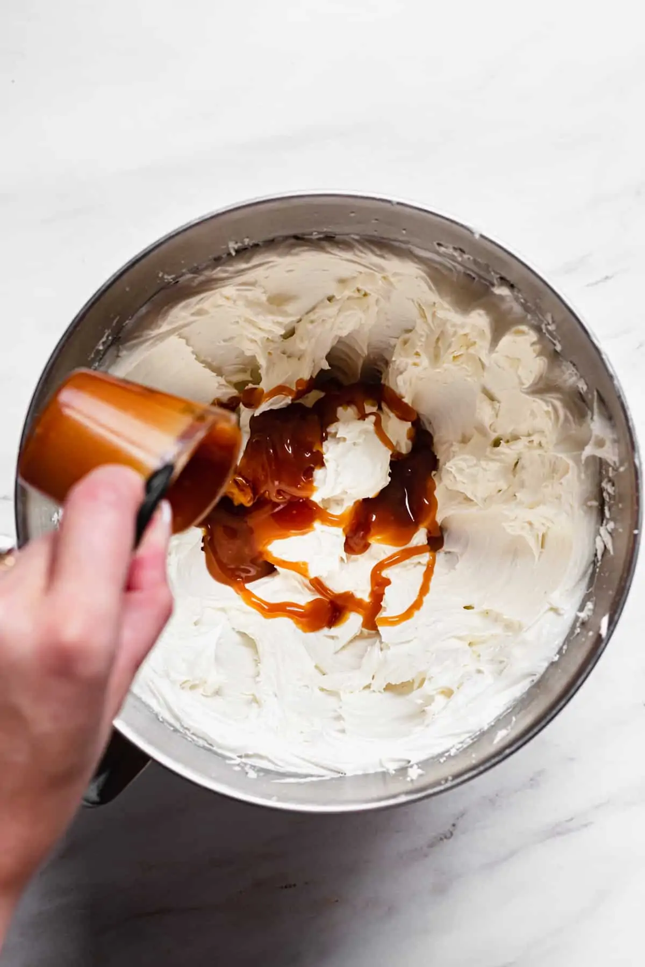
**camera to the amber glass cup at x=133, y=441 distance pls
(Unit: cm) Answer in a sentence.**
I'd estimate 35cm.

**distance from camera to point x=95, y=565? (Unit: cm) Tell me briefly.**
Approximately 32cm.

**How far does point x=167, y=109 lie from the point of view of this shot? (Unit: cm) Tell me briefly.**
About 51cm.

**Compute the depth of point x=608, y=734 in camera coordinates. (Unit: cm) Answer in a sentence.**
It's roughly 51cm from the lens.

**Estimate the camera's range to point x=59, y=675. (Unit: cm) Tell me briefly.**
Maybe 32cm.

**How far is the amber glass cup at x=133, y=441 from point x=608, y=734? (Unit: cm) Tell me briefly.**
About 26cm, straight-line.

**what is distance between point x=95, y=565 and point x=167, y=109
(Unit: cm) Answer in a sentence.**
I get 26cm.

